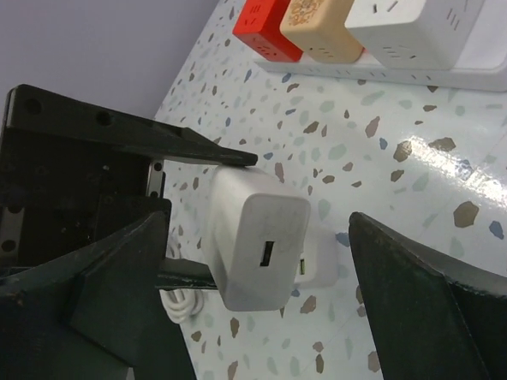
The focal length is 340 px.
[request] Before grasping the white plug at [318, 264], does the gripper need to go left?
[reply] No
[request] how far ahead of the gripper tips is the white plug at [318, 264] along its axis
In cm, please. Round it. Leave out the unit.
[reply] 4
[request] fingertips to the white adapter at [257, 217] under 3cm?
[reply] Yes
